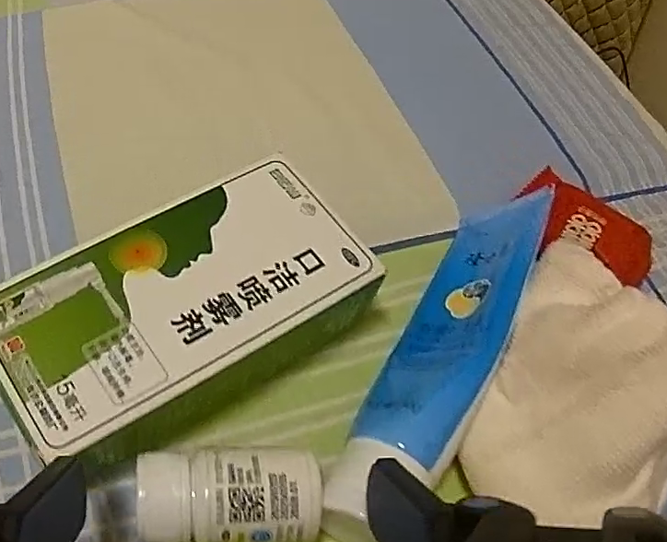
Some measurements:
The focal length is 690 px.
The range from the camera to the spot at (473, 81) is 32.4 centimetres.
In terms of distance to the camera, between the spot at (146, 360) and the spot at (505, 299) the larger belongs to the spot at (505, 299).
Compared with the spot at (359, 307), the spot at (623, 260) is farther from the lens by 3.7 centimetres.
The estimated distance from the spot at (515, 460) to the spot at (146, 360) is 10.7 centimetres.
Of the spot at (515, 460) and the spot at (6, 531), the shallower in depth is the spot at (6, 531).
